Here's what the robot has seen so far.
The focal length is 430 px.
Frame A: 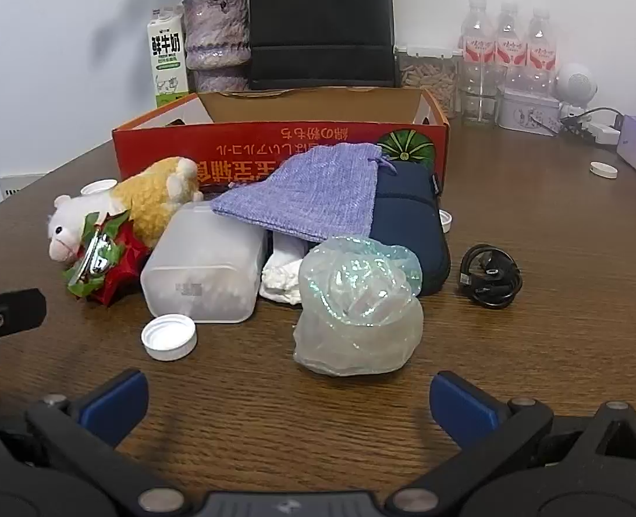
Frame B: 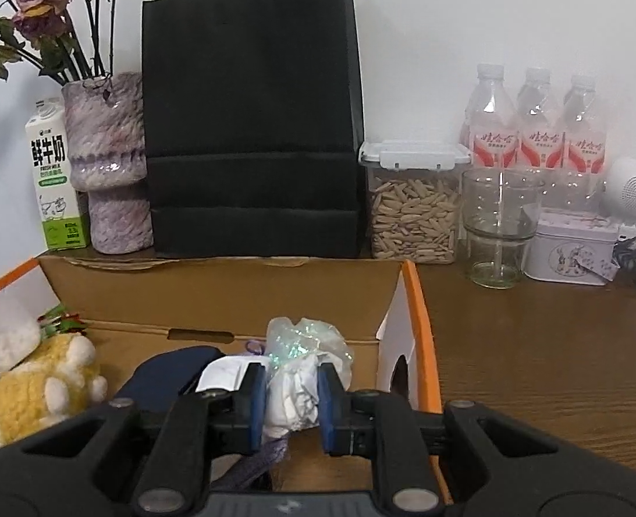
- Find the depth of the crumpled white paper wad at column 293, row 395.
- The depth is 128 mm.
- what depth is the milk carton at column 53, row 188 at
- Around 552 mm.
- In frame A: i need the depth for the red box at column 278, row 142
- Roughly 383 mm.
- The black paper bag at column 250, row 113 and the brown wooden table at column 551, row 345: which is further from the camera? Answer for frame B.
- Looks like the black paper bag.
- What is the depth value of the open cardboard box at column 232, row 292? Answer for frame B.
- It's roughly 331 mm from the lens.
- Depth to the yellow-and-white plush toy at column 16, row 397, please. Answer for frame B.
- 184 mm or so.
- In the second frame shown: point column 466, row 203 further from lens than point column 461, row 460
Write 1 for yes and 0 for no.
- 1
